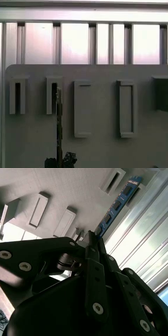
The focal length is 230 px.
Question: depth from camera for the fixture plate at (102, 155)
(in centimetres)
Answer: 25.9 centimeters.

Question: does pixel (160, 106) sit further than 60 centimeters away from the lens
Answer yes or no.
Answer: no

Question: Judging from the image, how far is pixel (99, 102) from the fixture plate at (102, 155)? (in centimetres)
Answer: 5.8 centimeters

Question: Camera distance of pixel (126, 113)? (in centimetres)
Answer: Depth: 25.2 centimeters.

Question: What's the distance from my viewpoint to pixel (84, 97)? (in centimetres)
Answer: 24.4 centimeters from the camera.

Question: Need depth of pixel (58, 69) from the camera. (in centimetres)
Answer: I'd say 24.7 centimeters.

